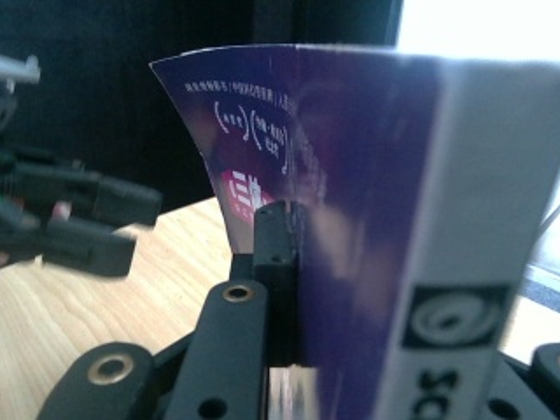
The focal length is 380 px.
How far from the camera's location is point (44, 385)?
0.306 m

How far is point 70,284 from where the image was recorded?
422mm

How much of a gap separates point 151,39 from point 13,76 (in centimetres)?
111.1

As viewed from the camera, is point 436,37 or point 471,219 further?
point 436,37

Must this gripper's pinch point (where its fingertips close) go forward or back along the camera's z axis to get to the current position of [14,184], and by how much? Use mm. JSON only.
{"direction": "forward", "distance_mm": 102}

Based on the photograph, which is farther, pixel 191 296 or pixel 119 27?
pixel 119 27

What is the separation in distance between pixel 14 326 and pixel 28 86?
89.4 centimetres

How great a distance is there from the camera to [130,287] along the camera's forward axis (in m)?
0.421

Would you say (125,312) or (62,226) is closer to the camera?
(62,226)

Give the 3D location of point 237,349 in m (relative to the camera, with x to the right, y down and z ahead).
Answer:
(-0.007, 0.022, 0.061)

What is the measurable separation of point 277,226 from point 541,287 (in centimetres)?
172.3

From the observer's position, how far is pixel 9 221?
163 mm

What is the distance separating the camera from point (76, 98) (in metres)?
1.094

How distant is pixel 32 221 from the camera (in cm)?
16.8

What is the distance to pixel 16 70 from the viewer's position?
200mm

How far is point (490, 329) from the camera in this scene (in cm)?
4.2

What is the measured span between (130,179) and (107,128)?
0.194 metres

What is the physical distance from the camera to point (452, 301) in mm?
40

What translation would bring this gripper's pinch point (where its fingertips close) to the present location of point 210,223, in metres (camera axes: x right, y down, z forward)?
(-0.108, 0.013, 0.448)

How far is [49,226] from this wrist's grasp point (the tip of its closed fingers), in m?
0.125

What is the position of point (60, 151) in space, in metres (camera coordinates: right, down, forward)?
(-0.660, -0.176, 1.120)

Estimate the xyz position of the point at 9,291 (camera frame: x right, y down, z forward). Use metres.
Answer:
(-0.295, 0.089, 0.405)

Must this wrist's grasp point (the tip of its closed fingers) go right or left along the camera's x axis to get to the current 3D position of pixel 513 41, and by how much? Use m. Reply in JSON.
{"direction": "right", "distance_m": 0.936}

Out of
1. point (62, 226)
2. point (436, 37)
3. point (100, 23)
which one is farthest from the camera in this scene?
point (436, 37)

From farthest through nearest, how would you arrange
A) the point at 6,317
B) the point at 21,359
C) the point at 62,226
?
1. the point at 6,317
2. the point at 21,359
3. the point at 62,226

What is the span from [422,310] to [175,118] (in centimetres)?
139.5

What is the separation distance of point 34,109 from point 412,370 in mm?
1252
